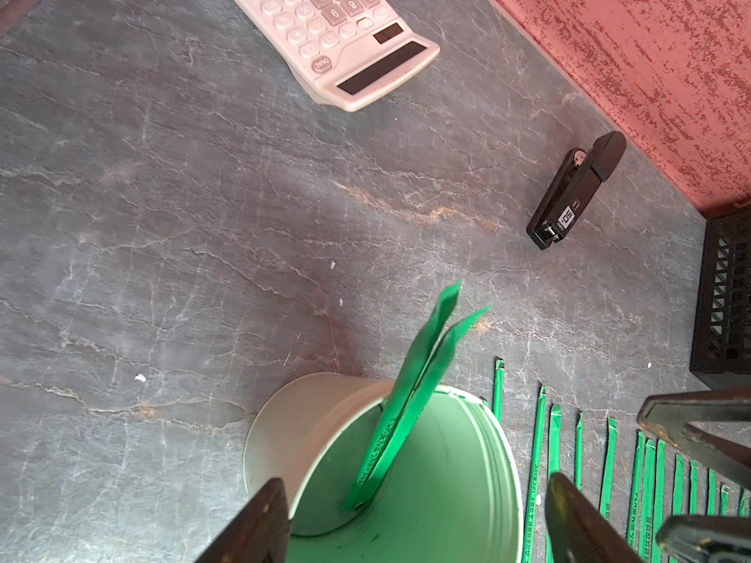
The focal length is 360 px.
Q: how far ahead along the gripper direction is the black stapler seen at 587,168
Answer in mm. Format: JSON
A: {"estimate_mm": 350}
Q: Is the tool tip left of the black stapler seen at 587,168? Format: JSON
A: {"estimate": true}
